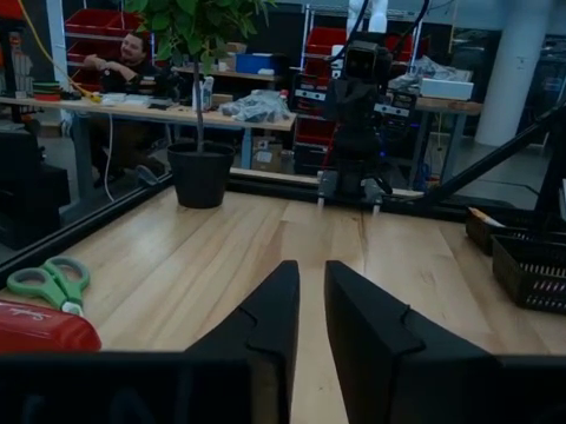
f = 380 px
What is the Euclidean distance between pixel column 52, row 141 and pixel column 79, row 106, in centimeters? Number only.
160.1
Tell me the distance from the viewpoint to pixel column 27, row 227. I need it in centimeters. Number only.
215.4
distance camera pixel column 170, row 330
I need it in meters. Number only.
0.364
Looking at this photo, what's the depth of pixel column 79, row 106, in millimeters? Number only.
2270
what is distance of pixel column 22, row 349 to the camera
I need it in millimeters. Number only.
267
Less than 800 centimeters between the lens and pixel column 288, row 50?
yes
